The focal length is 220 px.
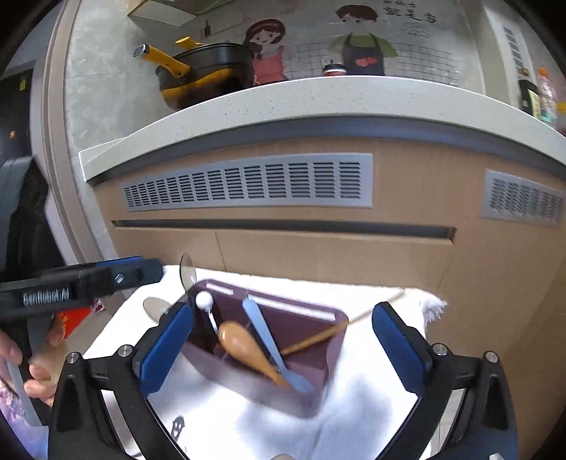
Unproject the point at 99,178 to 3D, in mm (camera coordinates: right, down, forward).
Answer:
(-564, -192, 478)

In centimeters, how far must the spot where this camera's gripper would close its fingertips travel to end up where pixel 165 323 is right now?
7.0

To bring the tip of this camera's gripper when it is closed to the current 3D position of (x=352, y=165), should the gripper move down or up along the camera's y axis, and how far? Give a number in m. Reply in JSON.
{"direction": "up", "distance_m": 0.142}

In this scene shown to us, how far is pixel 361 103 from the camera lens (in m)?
0.218

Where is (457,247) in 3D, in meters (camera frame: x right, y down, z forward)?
(0.296, 0.012, 0.279)

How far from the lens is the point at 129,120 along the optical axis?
0.593m

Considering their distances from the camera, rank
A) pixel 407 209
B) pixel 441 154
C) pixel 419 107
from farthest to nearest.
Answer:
pixel 407 209, pixel 441 154, pixel 419 107

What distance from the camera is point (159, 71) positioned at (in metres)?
0.419

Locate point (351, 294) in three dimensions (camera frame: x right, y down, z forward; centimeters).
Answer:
(12.2, 9.5, 36.0)

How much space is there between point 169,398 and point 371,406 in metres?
0.255

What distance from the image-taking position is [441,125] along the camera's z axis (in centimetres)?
20.9

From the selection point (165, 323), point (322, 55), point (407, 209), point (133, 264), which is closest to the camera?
point (165, 323)

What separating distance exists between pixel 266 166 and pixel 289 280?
0.711 ft

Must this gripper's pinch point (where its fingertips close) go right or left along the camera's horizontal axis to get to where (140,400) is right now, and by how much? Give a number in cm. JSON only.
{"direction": "left", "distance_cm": 4.4}

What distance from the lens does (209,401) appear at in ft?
0.682

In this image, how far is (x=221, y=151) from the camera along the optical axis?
334 millimetres

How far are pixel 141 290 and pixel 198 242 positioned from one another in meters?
0.178

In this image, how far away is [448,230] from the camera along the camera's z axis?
283mm

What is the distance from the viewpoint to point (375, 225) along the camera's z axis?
12.72 inches

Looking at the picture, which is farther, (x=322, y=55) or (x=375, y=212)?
(x=322, y=55)

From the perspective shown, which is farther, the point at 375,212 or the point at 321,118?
the point at 375,212

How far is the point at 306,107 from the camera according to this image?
9.52 inches

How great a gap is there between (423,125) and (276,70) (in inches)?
28.84

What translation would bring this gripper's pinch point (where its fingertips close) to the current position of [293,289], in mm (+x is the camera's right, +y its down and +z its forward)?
(20, 54, 265)

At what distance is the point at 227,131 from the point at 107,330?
1.457ft

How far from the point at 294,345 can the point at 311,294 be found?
0.157m

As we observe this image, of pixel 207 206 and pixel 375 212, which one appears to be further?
pixel 207 206
